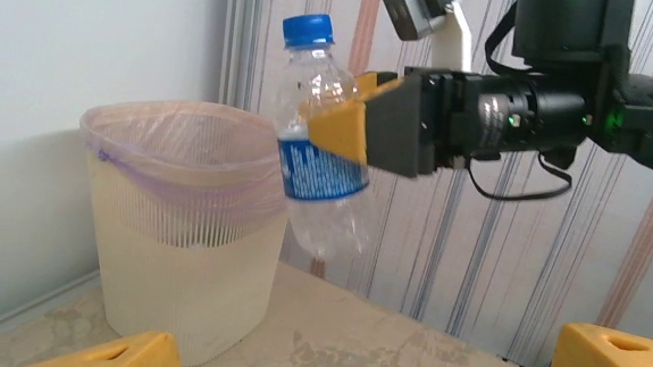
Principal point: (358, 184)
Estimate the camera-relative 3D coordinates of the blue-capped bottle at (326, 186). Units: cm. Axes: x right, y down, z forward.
(-2.1, 0.1, 28.3)
